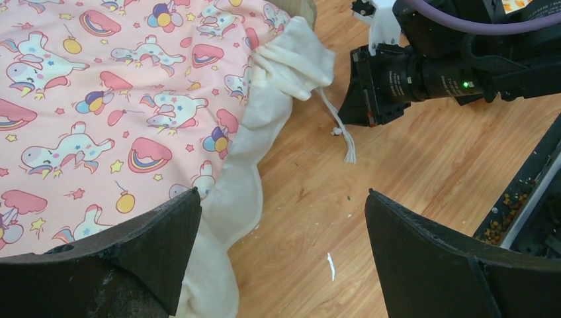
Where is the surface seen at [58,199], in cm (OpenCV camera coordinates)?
(-17.0, 2.8, 21.2)

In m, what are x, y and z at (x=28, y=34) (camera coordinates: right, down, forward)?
(-0.229, -0.114, 0.253)

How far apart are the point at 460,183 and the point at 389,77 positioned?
0.214 m

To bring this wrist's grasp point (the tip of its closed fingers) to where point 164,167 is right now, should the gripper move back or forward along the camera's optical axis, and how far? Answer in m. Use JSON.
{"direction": "forward", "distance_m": 0.084}

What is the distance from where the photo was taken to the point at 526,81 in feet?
0.764

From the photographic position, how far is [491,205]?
41.4 cm

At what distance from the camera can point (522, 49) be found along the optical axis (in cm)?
23.1

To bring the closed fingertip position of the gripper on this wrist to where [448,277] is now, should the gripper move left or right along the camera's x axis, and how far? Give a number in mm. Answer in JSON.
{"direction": "right", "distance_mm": 44}

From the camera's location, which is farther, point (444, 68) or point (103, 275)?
point (444, 68)

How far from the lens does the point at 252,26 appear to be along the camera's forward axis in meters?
0.304

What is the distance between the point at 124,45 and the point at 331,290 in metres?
0.357

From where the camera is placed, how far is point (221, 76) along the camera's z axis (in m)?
0.273

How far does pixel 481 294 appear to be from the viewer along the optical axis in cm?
6.2

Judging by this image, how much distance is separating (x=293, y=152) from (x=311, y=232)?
0.393ft

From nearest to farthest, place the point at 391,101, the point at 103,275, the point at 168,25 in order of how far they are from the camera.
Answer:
the point at 103,275 → the point at 168,25 → the point at 391,101

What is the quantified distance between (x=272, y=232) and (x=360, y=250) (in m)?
0.116

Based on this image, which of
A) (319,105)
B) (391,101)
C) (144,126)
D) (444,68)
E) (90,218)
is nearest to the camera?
(90,218)

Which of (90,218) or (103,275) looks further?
(90,218)

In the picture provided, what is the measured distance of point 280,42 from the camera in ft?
1.011

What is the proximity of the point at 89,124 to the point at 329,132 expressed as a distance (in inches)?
12.26

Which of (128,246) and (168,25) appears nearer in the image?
(128,246)

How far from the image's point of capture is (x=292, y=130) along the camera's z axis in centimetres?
44.1

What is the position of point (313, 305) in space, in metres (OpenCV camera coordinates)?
(0.033, 0.172, 0.341)

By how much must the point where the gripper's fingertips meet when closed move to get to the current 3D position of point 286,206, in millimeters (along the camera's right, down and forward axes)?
(3, 43, 240)

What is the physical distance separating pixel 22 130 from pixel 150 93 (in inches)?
3.87

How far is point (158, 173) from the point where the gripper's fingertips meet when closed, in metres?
0.129

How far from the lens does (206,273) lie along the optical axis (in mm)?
216
